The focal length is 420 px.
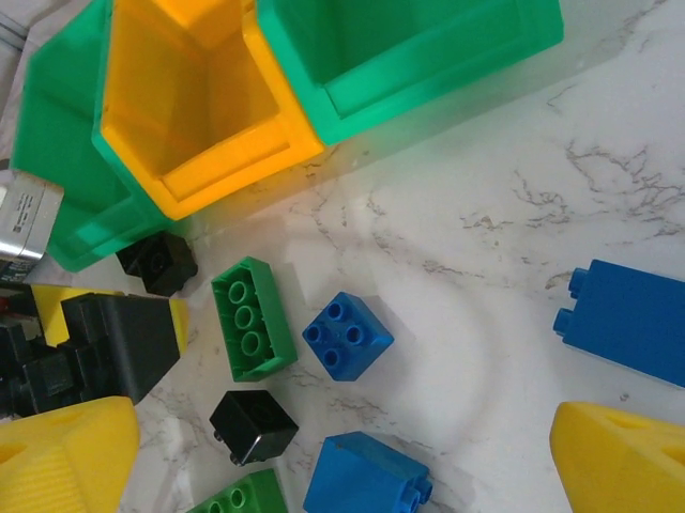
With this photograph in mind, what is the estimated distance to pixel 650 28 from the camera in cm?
18.5

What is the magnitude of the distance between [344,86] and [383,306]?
112mm

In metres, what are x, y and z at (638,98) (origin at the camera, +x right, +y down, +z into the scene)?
(0.128, -0.070, 0.181)

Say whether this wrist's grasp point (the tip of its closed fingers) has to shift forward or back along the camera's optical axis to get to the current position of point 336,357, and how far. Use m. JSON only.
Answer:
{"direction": "forward", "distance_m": 0.107}

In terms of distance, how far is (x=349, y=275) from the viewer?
233 millimetres

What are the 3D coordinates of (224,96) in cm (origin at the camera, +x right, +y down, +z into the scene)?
(-9.1, -12.7, 32.5)

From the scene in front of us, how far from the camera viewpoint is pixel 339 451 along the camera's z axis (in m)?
0.176

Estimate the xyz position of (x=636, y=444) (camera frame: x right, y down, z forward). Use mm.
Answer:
(49, 31, 70)

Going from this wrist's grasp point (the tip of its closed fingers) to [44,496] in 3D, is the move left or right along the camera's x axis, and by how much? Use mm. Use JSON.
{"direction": "left", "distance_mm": 48}

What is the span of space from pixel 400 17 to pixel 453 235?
14.6 cm

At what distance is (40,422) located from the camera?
7.7 centimetres

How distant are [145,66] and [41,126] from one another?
12.1 centimetres

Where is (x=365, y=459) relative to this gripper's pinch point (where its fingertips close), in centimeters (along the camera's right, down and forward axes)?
(0.9, 4.5, 7.8)

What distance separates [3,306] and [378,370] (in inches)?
7.43

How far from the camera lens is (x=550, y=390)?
17.0cm

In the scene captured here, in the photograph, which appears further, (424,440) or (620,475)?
(424,440)

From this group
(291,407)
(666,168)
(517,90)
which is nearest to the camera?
(666,168)

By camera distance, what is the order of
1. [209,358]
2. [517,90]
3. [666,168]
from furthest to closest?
[209,358]
[517,90]
[666,168]

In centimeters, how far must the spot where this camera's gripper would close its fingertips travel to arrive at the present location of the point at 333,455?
9.7

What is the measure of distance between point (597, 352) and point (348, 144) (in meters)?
0.175

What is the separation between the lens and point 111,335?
0.212 meters

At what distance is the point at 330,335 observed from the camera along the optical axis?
20.5 centimetres

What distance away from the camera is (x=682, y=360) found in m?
0.127

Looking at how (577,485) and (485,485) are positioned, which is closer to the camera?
(577,485)

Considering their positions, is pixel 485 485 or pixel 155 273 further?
pixel 155 273

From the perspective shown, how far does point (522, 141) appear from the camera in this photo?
20.2 centimetres

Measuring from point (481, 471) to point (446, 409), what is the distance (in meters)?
0.028
